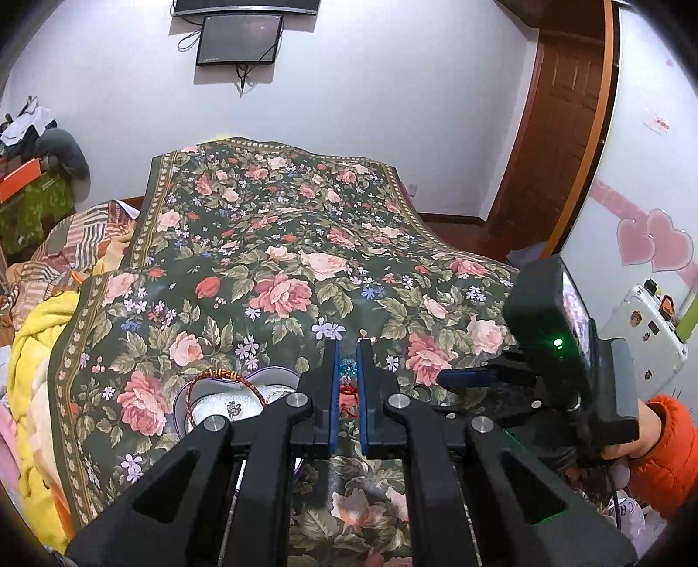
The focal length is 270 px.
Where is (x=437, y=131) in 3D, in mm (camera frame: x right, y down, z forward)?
(592, -1016, 1554)

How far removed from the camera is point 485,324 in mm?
257

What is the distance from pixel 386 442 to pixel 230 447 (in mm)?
45

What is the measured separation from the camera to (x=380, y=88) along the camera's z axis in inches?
49.42

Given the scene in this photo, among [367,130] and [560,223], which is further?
[367,130]

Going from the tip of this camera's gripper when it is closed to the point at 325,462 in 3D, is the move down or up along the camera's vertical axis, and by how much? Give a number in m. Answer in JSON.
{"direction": "down", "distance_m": 0.096}

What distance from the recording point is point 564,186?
1.277 m

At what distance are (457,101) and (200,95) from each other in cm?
158.9

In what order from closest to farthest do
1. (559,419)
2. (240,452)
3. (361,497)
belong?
(240,452), (559,419), (361,497)

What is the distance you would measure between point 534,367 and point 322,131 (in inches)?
60.78

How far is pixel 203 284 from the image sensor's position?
246 mm

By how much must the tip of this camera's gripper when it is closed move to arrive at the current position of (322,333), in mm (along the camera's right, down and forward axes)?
(-24, 11, 102)

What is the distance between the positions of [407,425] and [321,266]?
24.8 centimetres

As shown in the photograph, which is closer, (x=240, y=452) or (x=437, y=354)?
(x=240, y=452)

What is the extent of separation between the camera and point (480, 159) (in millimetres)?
1815

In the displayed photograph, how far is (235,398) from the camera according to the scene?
0.165 m

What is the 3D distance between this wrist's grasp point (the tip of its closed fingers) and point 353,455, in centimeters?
10.0

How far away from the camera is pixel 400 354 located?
246 mm

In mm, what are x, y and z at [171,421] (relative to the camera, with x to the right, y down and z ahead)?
(-137, 107, 151)

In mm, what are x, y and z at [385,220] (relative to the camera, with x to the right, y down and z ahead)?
(95, -163, 699)

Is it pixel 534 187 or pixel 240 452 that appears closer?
pixel 240 452

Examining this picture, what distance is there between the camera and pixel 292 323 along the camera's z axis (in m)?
0.230

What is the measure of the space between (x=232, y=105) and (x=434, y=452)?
151.8cm

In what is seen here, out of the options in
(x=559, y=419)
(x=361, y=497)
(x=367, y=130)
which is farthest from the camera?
(x=367, y=130)

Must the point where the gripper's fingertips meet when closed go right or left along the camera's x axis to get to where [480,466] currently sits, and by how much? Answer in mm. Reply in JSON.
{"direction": "right", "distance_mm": 34}

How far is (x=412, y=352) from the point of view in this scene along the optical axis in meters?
0.251

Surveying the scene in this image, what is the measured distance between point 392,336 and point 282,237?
237mm
